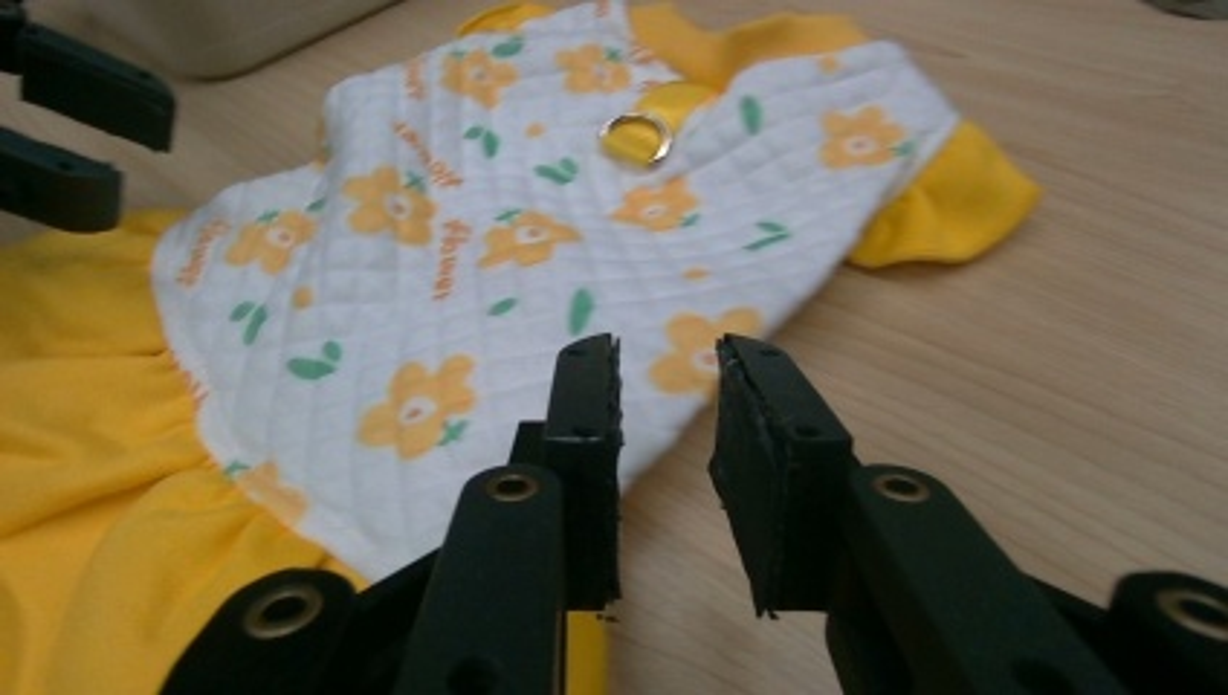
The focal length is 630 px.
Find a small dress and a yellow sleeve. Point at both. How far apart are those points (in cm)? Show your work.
Small dress: at (479, 273), depth ≈ 18.2 cm
Yellow sleeve: at (951, 204), depth ≈ 19.2 cm
Offset in the image plane ≈ 14.4 cm
Depth offset = 19.2 - 18.2 = 1.0 cm
Total distance = √(offset in the image plane² + depth offset²) = √(14.4² + 1.0²) = 14.4 cm
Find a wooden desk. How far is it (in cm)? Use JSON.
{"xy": [1070, 360], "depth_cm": 16.4}
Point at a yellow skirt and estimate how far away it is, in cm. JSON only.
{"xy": [88, 479], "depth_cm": 15.4}
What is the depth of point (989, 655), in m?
0.048
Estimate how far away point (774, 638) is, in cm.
12.8
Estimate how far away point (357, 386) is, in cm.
16.4
